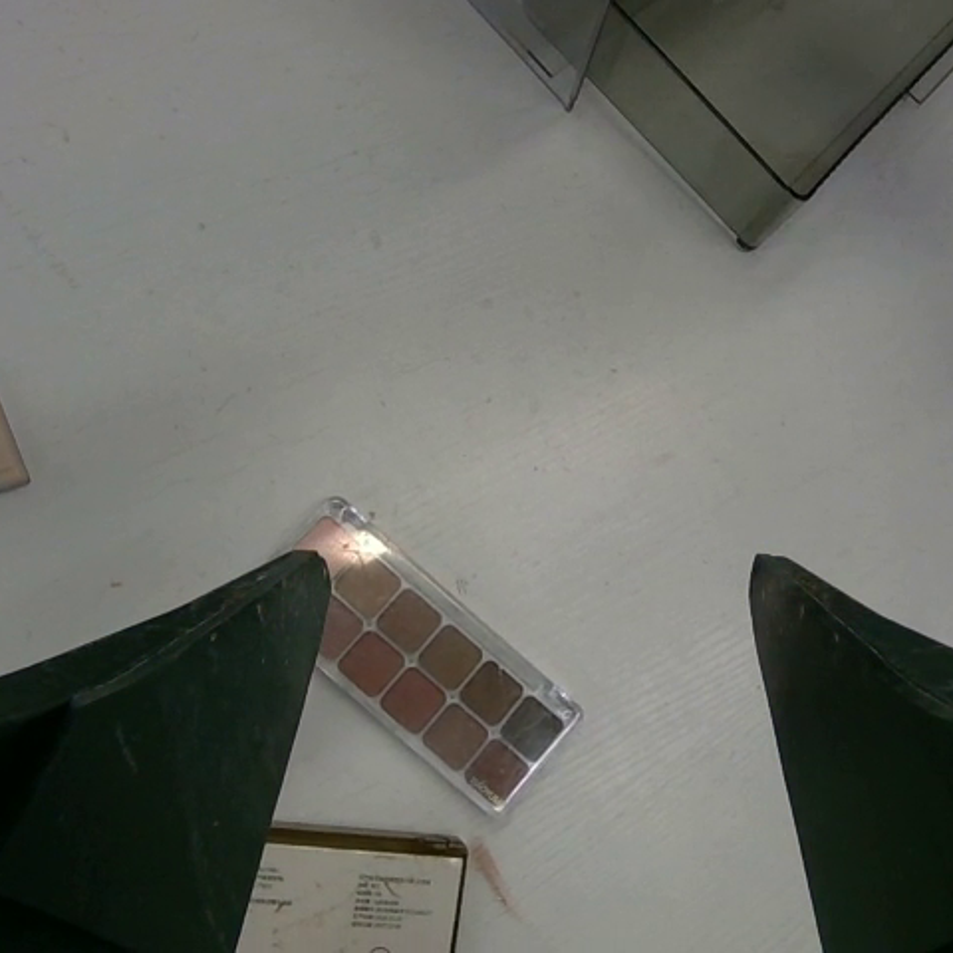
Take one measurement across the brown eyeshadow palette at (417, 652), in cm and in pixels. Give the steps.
Actual size ≈ 5.1 cm
Endpoints: (369, 709), (460, 604)
Apparent size = √((460 - 369)² + (709 - 604)²) = 139 px
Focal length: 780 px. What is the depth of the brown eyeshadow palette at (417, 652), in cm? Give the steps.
Distance = focal length · actual size / apparent size = 780 · 5.1 / 139 = 28.6 cm
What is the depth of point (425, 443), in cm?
31.8
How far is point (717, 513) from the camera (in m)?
0.34
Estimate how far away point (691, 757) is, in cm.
31.7
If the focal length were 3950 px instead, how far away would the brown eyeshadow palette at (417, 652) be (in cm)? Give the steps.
Distance = focal length · actual size / apparent size = 3950 · 5.1 / 139 = 144.9 cm
